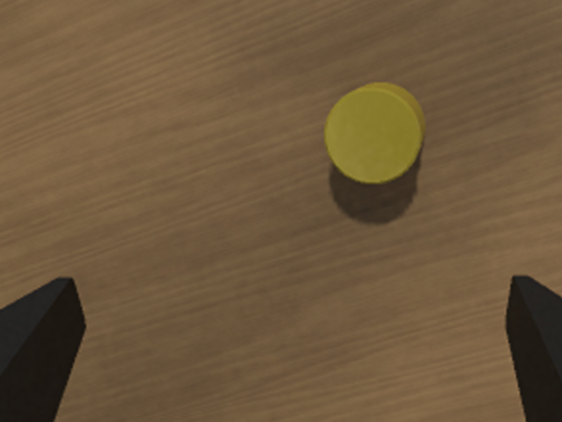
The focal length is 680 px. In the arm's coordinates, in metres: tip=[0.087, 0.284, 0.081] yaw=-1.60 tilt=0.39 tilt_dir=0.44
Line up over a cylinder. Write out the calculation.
Cylinder: pixel (374, 133)
Where the gripper would land: (391, 150)
Offset right in the image: about -0.007 m
Offset up in the image: about 0.007 m
Image right, in the arm's axes = (cos(yaw), sin(yaw)) = (cos(-1.60), sin(-1.60)) = (-0.029, -1.000)
Image up, in the arm's axes = (-sin(yaw), cos(yaw)) = (1.000, -0.029)
Move = offset right * image right + offset up * image up = -0.007 * (-0.029, -1.000) + 0.007 * (1.000, -0.029) = (0.007, 0.007) m
Target = tip + move = (0.087, 0.284) + (0.007, 0.007) = (0.094, 0.291) m
Distance to move = sqrt(0.007^2 + 0.007^2) = 0.010 m
Lined up before the move (within 0.02 m)? 0.010 < 0.02, so yes
